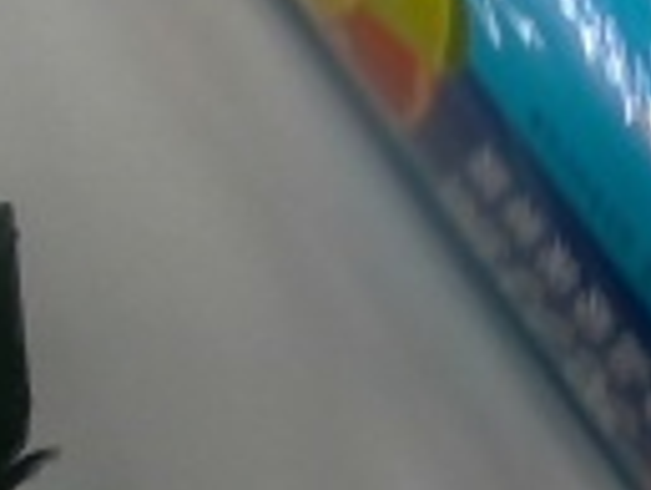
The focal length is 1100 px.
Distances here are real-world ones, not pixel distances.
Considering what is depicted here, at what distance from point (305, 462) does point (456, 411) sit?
0.030 m

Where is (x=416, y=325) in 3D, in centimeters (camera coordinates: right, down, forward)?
(1.6, 1.4, 19.4)

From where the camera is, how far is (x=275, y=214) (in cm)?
18.8

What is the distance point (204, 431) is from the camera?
0.174 meters

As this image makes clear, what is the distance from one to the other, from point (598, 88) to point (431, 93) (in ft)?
0.081

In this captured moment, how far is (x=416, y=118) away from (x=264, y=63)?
37 millimetres

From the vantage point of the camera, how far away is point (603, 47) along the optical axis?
0.502ft

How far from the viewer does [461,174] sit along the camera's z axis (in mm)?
169

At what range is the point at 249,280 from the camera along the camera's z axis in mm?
183

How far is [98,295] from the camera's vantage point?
17.2 centimetres

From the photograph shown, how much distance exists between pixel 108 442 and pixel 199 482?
0.016 meters

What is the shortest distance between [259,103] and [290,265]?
0.095 feet

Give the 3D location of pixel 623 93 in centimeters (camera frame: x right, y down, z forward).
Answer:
(4.2, -2.1, 15.4)

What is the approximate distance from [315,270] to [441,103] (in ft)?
0.133

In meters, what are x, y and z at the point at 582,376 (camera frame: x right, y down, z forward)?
(0.041, 0.021, 0.175)

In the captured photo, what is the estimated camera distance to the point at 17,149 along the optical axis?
0.171m

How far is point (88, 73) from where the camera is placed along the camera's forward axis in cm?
17.9

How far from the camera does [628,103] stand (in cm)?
15.4
